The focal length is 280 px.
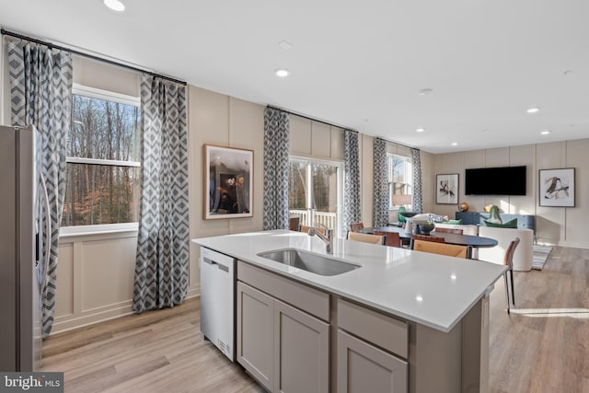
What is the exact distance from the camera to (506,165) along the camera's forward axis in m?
7.73

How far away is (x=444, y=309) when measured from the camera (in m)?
1.11

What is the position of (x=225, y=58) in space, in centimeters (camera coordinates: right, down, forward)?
(-69, -136, 276)

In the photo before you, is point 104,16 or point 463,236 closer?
point 104,16

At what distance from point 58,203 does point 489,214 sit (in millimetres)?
8802

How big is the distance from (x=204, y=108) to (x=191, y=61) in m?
0.79

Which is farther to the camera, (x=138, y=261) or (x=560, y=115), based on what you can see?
(x=560, y=115)

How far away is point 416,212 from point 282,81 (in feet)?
19.3

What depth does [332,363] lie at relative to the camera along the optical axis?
1387 millimetres

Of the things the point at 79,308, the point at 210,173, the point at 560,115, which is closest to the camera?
the point at 79,308

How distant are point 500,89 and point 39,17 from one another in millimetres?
4752

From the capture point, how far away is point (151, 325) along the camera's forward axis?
9.14 ft

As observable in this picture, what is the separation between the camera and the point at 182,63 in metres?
2.88

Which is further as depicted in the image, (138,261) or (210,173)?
(210,173)

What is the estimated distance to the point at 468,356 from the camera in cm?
146

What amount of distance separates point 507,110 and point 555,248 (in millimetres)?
4318

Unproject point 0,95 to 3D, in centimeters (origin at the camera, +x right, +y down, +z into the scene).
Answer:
(-241, -83, 229)

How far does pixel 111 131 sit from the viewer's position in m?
3.00

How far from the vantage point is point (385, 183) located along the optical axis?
646 centimetres

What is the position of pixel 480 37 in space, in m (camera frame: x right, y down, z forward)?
(1.56, -1.33, 2.33)

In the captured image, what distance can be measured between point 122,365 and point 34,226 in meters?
1.28

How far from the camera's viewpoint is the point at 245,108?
398 cm

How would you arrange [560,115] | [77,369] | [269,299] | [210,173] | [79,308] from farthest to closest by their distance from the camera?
[560,115], [210,173], [79,308], [77,369], [269,299]
